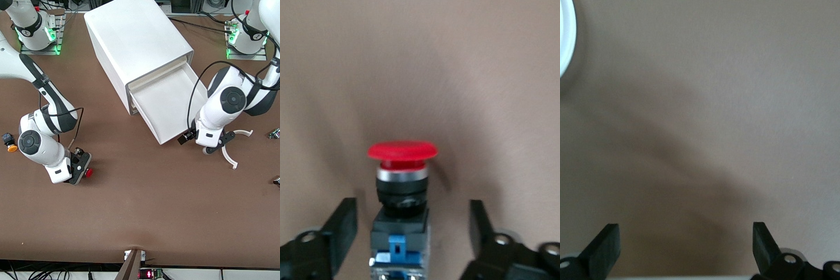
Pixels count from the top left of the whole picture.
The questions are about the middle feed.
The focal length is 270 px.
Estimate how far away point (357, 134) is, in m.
0.173
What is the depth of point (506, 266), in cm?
9.5
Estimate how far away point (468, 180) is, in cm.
16.9
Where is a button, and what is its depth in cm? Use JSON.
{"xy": [403, 152], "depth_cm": 13.9}
